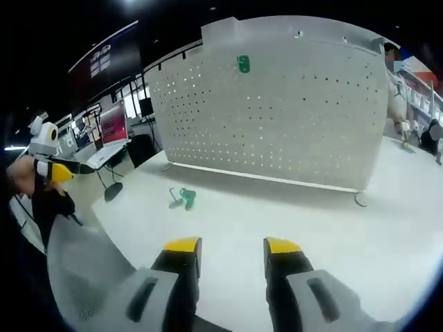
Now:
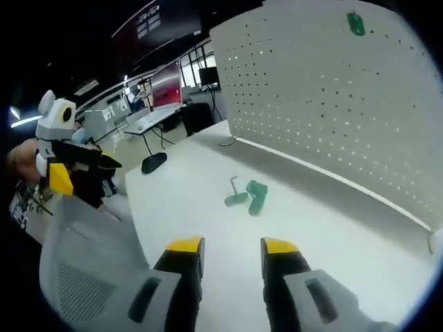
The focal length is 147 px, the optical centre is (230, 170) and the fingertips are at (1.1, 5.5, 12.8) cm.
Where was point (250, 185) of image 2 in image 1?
[183, 192]
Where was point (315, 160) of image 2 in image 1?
[234, 167]
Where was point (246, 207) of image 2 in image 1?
[183, 207]
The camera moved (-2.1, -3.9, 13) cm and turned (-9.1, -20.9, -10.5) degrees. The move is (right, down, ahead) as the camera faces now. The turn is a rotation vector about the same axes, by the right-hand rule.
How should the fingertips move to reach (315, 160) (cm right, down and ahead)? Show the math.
Same point in image 1: (234, 167)
Lens distortion: too large to triangulate
Depth by eye: about 28.6 cm
Right of the camera: about 18.9 cm
Down from the camera: about -2.3 cm
From the fingertips = (right, down, depth) - fingertips = (18.9, -2.3, 28.6) - (1.1, 5.5, 12.8) = (17.8, -7.8, 15.8) cm
Is that point where the fingertips would close? no
